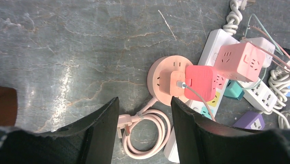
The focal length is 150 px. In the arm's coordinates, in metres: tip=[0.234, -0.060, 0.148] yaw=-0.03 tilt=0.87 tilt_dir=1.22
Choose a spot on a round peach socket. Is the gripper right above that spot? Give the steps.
Round peach socket: pixel (171, 65)
Spot straight below the gripper: (120, 87)
Offset right in the image ≈ 0.092 m
Offset up in the image ≈ 0.041 m
Image right, in the arm's axes = (cos(yaw), sin(yaw)) = (cos(-0.03), sin(-0.03)) = (1.000, -0.030)
Image up, in the arm's axes = (-sin(yaw), cos(yaw)) = (0.030, 1.000)
Move = offset right × image right + offset up × image up = 0.092 × (1.000, -0.030) + 0.041 × (0.030, 1.000) = (0.093, 0.038) m
Goal = tip + move = (0.234, -0.060) + (0.093, 0.038) = (0.327, -0.022) m
Length of the move = √(0.093² + 0.038²) = 0.100 m
Lined up (within 0.02 m)? 0.100 ≥ 0.02, so no
